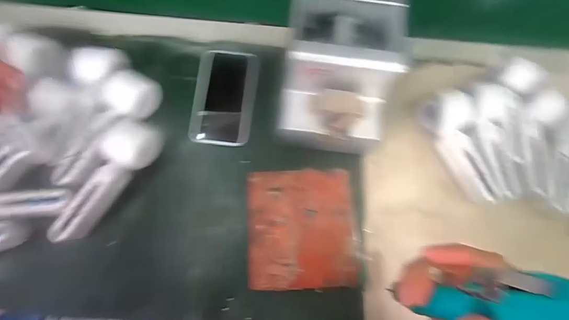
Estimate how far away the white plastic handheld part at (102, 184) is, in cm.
39.1
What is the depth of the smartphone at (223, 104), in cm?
45.1
